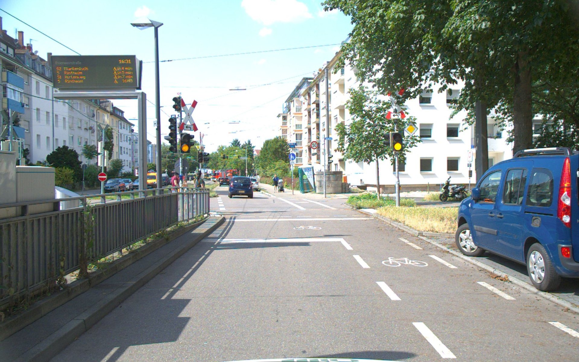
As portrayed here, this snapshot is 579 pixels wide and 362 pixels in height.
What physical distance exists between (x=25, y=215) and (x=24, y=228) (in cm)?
13

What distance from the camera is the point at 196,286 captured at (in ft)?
22.0

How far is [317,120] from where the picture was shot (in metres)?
68.5

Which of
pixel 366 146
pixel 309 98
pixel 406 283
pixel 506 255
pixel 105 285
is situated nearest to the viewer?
pixel 105 285

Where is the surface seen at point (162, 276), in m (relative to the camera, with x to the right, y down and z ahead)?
(-1.98, 1.41, 7.33)

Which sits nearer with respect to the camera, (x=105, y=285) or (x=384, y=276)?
(x=105, y=285)

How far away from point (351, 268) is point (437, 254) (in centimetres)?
228

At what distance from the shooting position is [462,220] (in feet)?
31.6

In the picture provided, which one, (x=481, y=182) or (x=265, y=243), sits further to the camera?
(x=265, y=243)

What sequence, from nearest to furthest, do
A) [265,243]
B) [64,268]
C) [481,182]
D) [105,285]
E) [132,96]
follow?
[64,268]
[105,285]
[481,182]
[132,96]
[265,243]

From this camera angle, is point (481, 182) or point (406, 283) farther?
point (481, 182)

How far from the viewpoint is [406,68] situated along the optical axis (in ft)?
56.1

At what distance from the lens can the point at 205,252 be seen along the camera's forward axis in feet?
31.8

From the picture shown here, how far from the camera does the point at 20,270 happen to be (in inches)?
177

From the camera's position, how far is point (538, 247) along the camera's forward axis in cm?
668

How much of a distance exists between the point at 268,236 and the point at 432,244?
3.93m

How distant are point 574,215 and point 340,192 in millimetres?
34111

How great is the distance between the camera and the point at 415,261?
8.74 m

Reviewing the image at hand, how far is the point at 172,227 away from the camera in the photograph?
1132 centimetres

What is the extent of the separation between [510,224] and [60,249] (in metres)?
6.22

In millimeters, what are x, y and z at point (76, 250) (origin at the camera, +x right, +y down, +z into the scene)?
(-2659, 843, 5932)

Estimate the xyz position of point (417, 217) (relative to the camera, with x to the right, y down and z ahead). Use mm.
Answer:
(3703, 1118, 14588)

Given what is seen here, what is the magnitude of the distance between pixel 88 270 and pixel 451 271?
5.39 metres
